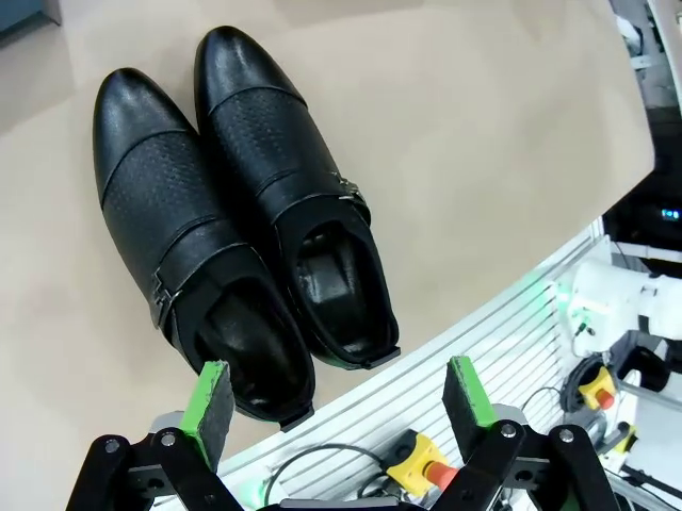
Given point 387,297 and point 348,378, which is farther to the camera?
point 348,378

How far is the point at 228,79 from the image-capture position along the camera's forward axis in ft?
0.78

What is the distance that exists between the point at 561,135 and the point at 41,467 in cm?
70.4

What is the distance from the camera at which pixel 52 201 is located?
0.767ft

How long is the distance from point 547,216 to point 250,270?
0.39 meters

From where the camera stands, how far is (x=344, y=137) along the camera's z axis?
32.3cm

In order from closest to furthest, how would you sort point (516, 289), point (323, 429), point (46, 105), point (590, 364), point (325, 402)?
1. point (46, 105)
2. point (325, 402)
3. point (323, 429)
4. point (516, 289)
5. point (590, 364)

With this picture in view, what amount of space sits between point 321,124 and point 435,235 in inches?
6.04

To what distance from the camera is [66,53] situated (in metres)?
0.22

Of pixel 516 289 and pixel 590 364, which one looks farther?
pixel 590 364

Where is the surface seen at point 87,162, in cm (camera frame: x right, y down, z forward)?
(-19.1, -7.5, 24.2)

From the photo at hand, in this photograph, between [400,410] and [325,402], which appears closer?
[325,402]

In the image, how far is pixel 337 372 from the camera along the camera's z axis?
343 mm

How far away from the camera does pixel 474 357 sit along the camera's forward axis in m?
0.59

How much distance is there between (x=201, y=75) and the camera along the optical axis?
0.789ft

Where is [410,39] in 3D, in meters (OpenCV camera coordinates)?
(0.070, -0.221, 0.339)

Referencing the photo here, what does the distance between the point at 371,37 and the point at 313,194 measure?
20.3cm

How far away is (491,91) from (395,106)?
5.40 inches

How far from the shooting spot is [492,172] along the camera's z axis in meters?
0.40

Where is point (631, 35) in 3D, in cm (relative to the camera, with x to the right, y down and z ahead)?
(163.1, -126.7, 143.9)

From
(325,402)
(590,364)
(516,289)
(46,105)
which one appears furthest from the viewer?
(590,364)

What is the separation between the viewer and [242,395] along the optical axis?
0.23 m

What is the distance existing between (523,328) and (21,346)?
28.34 inches
